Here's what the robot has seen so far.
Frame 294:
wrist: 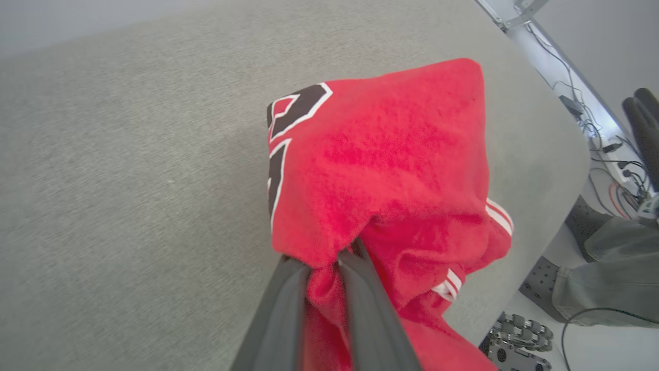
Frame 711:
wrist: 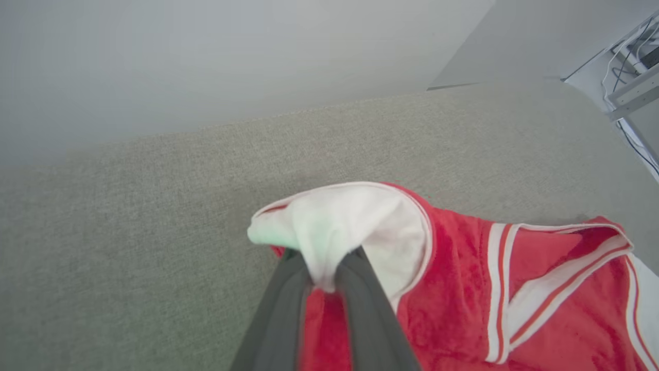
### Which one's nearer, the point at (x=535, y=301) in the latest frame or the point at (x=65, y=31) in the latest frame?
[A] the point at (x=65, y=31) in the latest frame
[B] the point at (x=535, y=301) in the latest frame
B

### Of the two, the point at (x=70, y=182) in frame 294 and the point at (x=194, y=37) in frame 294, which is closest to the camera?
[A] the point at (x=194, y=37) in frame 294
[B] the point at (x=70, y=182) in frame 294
B

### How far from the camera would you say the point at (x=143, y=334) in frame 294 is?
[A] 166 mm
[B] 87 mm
A

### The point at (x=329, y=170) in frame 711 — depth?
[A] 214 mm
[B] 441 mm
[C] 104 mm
A

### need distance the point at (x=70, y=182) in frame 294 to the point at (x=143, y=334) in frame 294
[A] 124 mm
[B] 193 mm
A

